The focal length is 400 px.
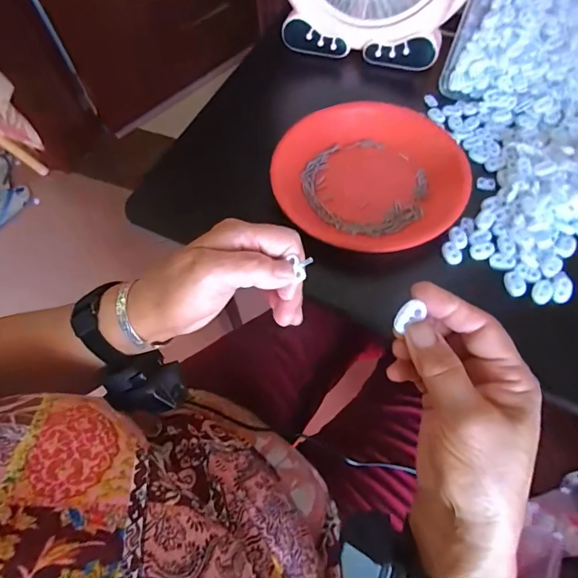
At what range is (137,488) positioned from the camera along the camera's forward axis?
8.78 inches

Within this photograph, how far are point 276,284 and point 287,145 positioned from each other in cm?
23.4

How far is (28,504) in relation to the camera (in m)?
0.19

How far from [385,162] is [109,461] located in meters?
0.38

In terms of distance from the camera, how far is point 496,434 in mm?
205

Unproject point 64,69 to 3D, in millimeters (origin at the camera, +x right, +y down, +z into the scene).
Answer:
(-739, -724, 1297)

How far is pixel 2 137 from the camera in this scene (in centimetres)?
128.5

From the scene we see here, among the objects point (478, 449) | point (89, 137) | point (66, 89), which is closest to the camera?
point (478, 449)

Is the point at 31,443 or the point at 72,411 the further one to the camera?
the point at 72,411

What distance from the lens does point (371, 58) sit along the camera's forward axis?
0.51m

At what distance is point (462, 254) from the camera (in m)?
0.39

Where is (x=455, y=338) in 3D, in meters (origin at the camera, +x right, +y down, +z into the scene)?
(0.104, 0.031, 0.253)

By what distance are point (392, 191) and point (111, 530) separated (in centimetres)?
37.3

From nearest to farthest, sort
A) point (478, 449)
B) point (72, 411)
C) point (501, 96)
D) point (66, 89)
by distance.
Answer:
point (478, 449) → point (72, 411) → point (501, 96) → point (66, 89)

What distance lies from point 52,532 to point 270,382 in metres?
0.34

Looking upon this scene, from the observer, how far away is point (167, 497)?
0.23 metres

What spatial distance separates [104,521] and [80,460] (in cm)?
3.6

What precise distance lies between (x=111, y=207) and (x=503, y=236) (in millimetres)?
1379

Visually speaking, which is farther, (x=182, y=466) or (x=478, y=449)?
(x=182, y=466)

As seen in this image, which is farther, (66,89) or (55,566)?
(66,89)

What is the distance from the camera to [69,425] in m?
0.23

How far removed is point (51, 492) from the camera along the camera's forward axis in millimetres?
199

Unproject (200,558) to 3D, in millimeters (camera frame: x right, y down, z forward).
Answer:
(-46, 140, 209)
